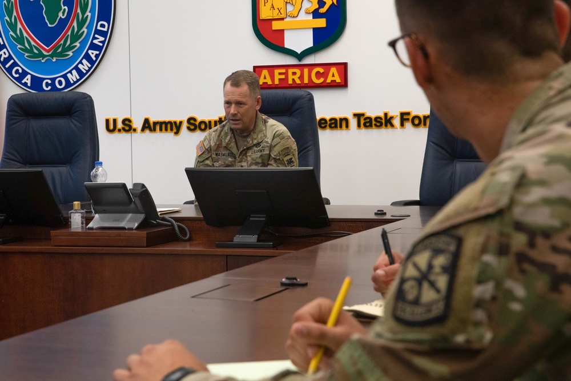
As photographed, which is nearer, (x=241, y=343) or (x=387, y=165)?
(x=241, y=343)

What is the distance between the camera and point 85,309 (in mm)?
2436

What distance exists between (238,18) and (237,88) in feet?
3.86

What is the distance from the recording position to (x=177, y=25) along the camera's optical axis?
485 centimetres

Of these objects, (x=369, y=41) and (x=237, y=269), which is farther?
(x=369, y=41)

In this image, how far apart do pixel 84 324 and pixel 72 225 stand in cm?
189

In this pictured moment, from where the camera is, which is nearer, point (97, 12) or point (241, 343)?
point (241, 343)

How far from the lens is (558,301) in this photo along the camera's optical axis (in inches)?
15.6

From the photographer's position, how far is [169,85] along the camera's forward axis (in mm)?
4891

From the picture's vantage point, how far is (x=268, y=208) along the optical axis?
234 cm

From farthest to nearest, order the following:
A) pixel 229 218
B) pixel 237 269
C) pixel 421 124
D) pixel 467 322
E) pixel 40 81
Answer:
pixel 40 81 → pixel 421 124 → pixel 229 218 → pixel 237 269 → pixel 467 322

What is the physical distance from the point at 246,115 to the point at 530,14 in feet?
10.7

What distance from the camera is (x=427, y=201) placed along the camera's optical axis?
3385 mm

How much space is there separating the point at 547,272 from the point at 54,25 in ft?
17.5

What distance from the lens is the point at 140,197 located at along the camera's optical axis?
2.58 meters

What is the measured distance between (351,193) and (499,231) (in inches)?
166

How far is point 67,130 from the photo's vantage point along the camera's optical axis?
12.6ft

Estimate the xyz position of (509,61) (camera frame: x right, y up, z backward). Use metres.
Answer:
(0.19, 0.11, -0.53)

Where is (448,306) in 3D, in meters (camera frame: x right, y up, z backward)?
(0.11, -0.08, -0.41)

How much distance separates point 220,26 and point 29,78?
1.71m

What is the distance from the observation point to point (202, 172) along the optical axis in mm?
2312

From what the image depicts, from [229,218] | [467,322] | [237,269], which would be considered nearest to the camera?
[467,322]

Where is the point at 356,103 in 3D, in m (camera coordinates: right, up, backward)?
(0.50, 0.62, -4.47)
